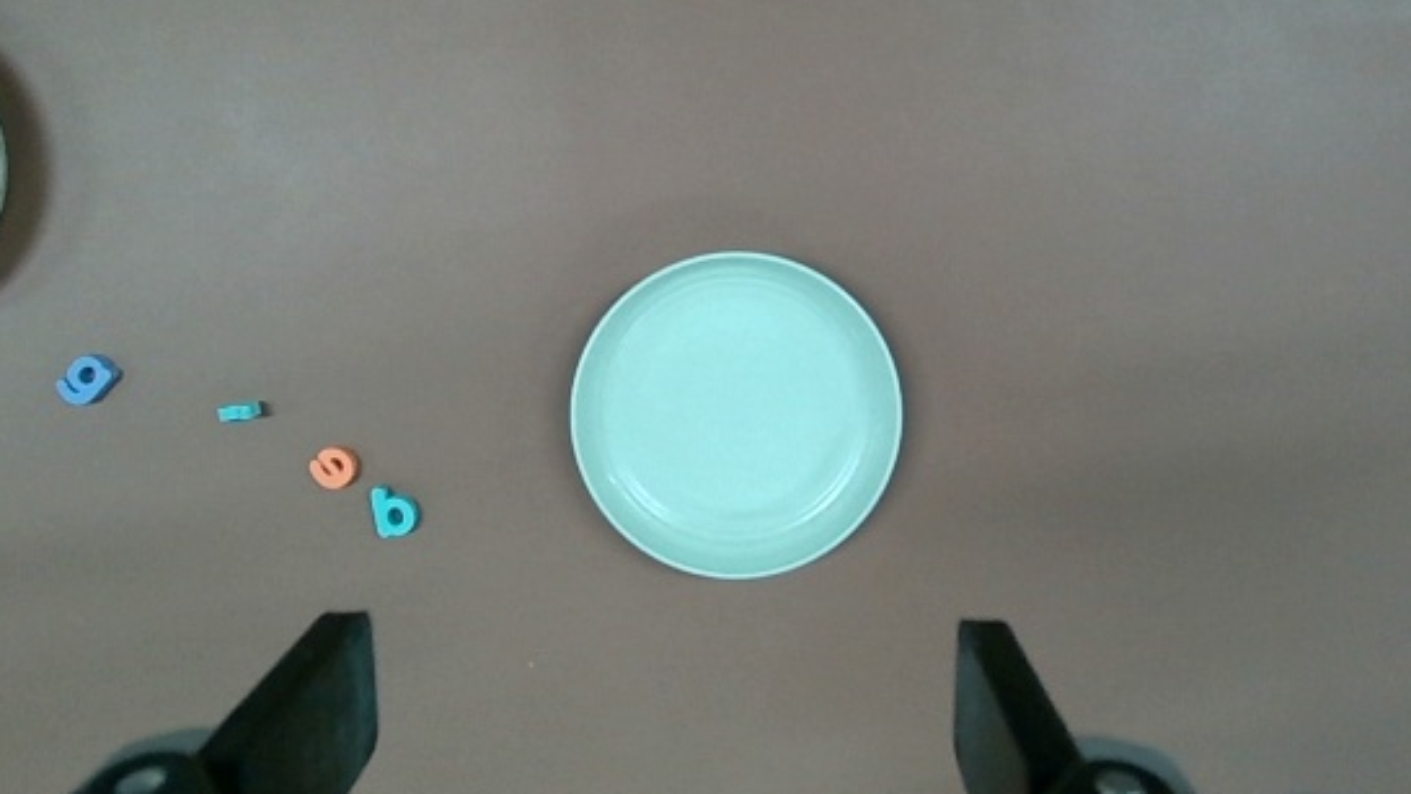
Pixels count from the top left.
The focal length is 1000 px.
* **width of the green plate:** 20.1 cm
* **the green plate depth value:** 62.2 cm
